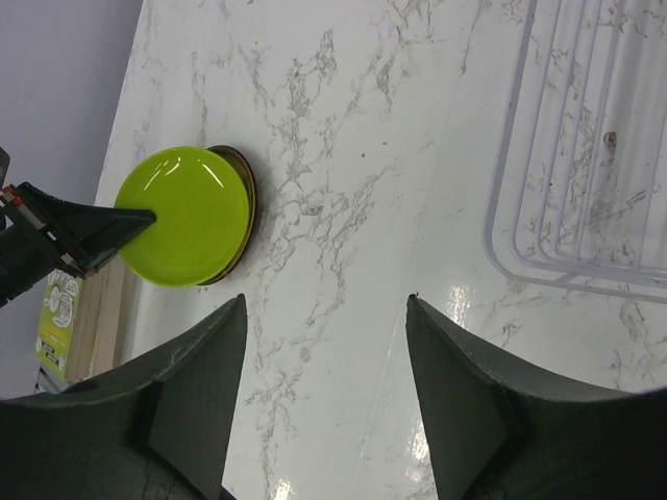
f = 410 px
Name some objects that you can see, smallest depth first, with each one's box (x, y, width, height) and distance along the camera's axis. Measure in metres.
- clear plastic tray: [484, 0, 183, 303]; 0.261 m
- brown plate: [200, 145, 60, 141]; 0.438 m

